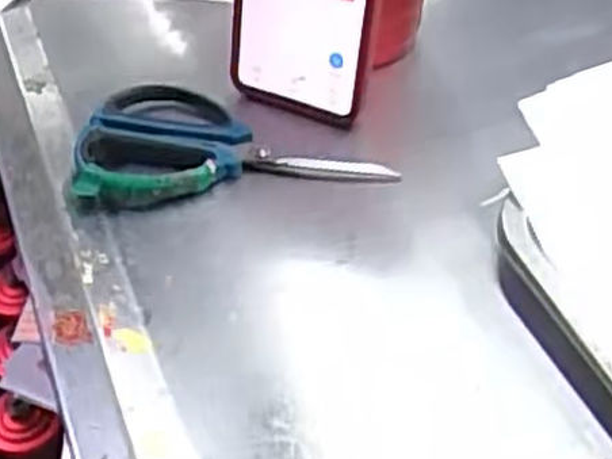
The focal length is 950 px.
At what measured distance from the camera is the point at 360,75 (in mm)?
513

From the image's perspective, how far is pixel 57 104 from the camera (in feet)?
1.863

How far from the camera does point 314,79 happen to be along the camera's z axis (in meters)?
0.526

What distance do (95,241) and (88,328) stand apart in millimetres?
59

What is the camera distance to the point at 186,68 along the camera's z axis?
2.225 feet

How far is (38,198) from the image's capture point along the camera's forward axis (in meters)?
0.481

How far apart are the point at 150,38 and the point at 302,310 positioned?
31.2cm

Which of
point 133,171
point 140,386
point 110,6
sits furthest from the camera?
point 110,6

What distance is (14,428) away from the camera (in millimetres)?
880

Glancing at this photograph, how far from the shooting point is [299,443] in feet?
1.252

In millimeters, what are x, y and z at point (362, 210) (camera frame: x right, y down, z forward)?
(27, -9, 475)

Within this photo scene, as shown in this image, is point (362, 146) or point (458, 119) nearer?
point (362, 146)

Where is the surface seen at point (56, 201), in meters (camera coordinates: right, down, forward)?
(-0.128, -0.015, 0.480)

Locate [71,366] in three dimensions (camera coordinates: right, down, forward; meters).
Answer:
(-0.102, 0.059, 0.406)

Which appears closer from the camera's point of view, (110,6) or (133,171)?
(133,171)

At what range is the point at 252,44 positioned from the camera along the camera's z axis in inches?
20.97

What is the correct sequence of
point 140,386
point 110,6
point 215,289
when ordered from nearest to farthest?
point 140,386, point 215,289, point 110,6

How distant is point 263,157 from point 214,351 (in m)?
0.124

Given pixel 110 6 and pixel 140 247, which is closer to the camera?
pixel 140 247

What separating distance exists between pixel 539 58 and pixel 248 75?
0.637 ft

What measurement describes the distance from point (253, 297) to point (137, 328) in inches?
2.17

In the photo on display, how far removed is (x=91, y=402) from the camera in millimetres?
394

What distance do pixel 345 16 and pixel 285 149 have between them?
2.99 inches
